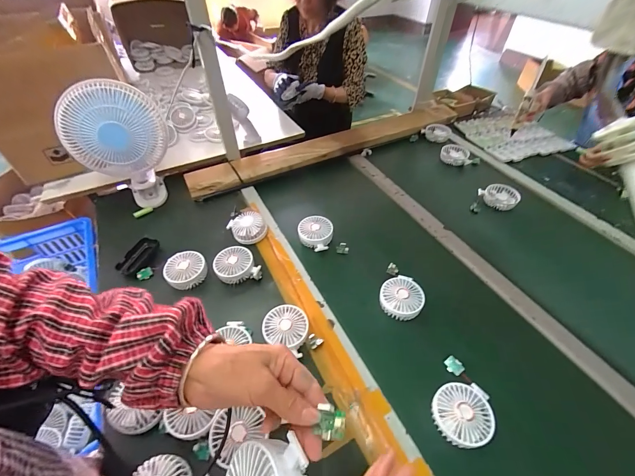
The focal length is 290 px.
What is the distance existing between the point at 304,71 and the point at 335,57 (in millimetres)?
181

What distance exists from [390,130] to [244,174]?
1.703 ft

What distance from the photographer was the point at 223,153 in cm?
96.1

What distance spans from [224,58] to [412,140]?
3.975ft

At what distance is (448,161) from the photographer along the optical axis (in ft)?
3.08

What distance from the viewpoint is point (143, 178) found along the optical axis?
809mm

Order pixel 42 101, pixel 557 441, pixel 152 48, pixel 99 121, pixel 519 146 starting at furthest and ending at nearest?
pixel 152 48, pixel 519 146, pixel 42 101, pixel 99 121, pixel 557 441

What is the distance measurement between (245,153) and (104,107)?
40.4 cm

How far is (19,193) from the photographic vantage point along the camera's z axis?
47.71 inches

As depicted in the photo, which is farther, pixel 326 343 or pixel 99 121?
pixel 99 121

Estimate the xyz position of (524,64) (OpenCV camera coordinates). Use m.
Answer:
(1.514, -1.272, 2.147)

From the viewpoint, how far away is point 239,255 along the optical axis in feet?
2.28

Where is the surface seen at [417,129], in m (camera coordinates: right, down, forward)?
(0.344, -0.372, 1.010)

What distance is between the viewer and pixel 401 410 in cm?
54.0

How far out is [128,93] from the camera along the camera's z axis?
670mm

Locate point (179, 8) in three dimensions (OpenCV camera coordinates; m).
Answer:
(-0.661, -1.102, 1.394)

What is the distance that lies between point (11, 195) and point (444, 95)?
1.82 metres

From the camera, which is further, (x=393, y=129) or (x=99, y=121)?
(x=393, y=129)

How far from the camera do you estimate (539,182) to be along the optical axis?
0.88m

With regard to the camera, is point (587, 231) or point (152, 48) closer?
point (587, 231)

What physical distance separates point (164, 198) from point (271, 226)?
36.8 cm

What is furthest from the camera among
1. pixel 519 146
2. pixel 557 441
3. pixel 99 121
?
pixel 519 146

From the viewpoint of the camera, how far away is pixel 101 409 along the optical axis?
489 mm
